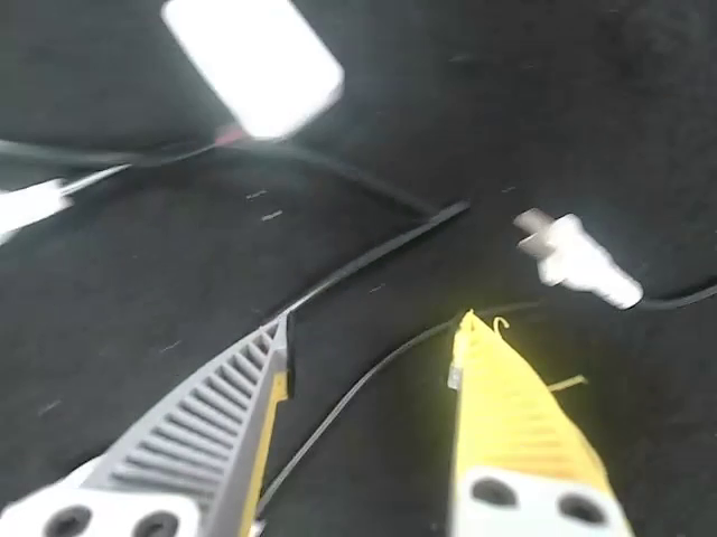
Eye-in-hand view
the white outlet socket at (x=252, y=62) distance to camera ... 15.5 cm.
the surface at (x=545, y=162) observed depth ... 18.6 cm.
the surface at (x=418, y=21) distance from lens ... 18.0 cm.
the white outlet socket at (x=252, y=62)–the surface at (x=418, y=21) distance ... 6.4 cm.
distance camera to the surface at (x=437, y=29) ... 18.1 cm.
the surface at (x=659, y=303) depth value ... 19.2 cm.
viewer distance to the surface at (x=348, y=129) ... 18.0 cm.
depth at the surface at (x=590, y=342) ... 19.1 cm.
